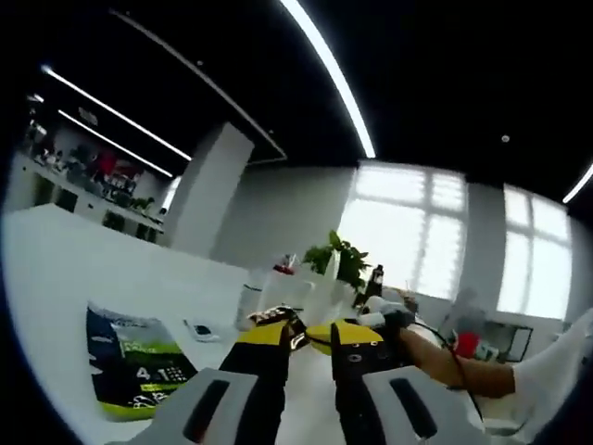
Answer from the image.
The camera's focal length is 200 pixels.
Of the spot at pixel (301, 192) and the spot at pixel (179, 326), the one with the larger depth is the spot at pixel (301, 192).
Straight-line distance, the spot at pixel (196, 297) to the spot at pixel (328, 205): 99.2 inches.
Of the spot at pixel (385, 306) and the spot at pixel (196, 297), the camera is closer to the spot at pixel (385, 306).
